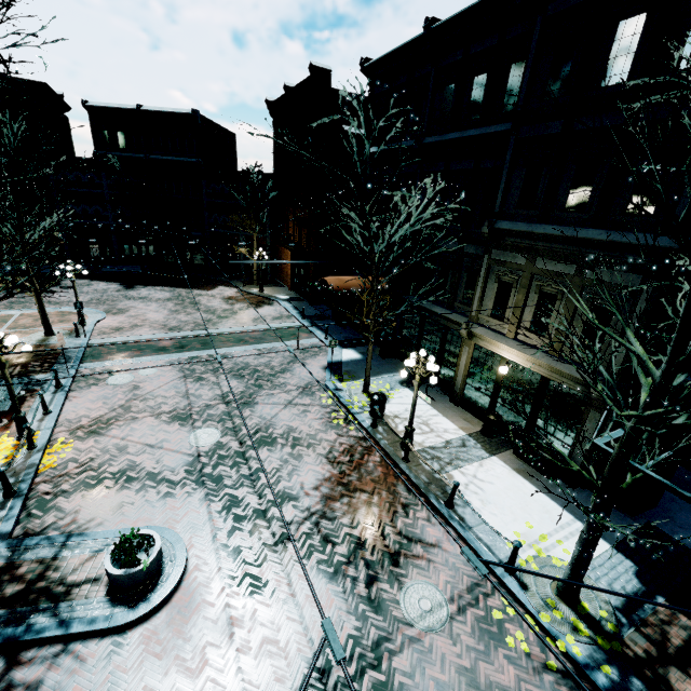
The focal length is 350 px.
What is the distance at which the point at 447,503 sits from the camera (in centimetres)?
961

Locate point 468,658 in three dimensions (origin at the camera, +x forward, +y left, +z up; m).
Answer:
(6.53, -2.32, -5.91)

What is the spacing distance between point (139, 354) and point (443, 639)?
17.0m

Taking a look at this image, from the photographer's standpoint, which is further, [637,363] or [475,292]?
[475,292]

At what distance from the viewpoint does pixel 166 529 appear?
8.34 meters

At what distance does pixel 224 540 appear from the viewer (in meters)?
8.37

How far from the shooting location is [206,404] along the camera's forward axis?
44.9 ft

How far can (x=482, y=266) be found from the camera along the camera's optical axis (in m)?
12.8

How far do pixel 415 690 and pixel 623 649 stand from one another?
169 inches

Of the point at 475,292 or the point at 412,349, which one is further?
the point at 412,349

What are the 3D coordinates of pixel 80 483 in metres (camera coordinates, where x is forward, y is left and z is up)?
(9.63, 7.39, -3.84)

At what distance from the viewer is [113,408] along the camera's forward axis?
12961 mm

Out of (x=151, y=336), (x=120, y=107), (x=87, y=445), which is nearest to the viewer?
(x=87, y=445)

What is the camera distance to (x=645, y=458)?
9438 millimetres

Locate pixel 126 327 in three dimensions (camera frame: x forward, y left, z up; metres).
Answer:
(20.44, 12.93, 1.05)

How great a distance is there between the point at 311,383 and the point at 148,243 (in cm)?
3044

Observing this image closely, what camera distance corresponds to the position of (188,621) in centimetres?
673

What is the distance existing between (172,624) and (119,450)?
6.07 metres

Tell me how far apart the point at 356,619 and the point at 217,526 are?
398 centimetres

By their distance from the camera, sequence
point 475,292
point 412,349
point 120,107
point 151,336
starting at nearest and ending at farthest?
point 475,292
point 412,349
point 151,336
point 120,107

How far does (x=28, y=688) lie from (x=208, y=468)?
17.4 ft

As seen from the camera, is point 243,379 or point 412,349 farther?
point 412,349

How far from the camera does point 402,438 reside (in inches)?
445
